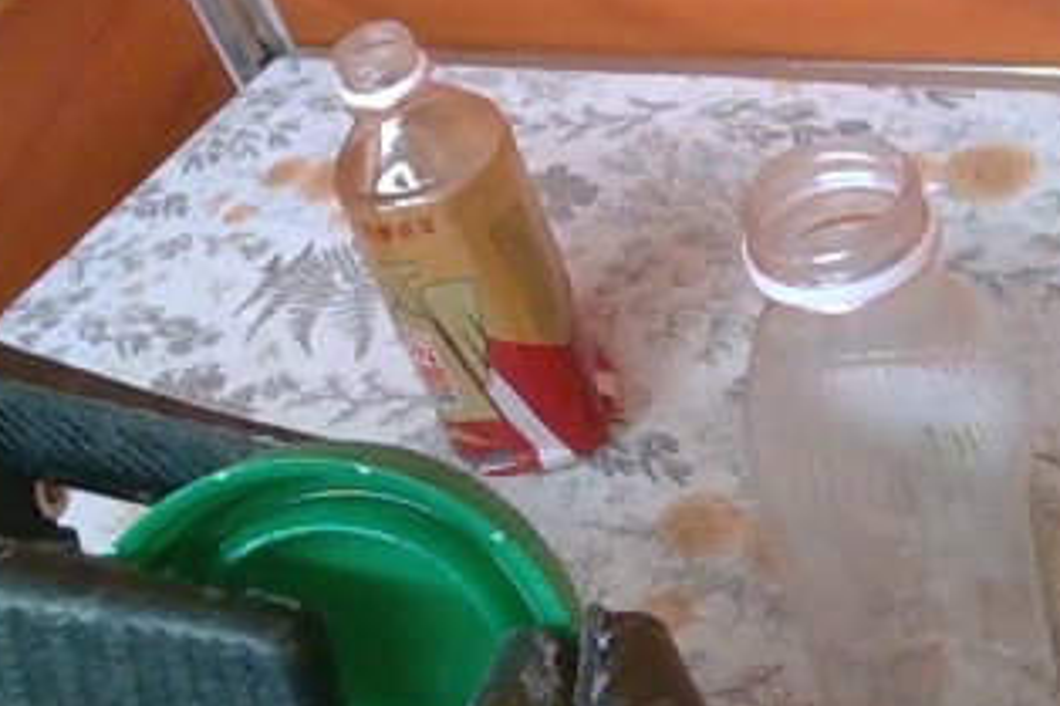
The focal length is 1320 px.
The z-distance from the camera to the brown bottle at (460, 285) is 0.454 meters.
For the brown bottle at (460, 285), the width is 0.065 meters.
